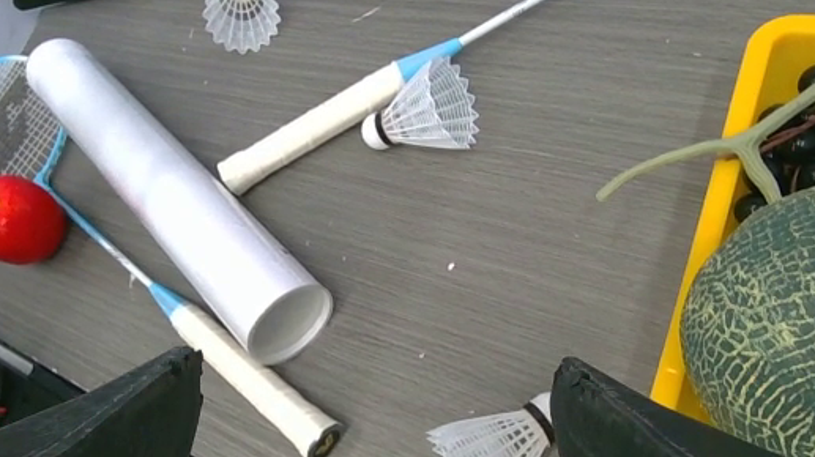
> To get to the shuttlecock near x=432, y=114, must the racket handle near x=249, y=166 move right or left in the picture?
right
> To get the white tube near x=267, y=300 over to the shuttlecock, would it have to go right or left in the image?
right
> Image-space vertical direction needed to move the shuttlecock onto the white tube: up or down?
down
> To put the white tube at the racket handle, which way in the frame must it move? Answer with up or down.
up
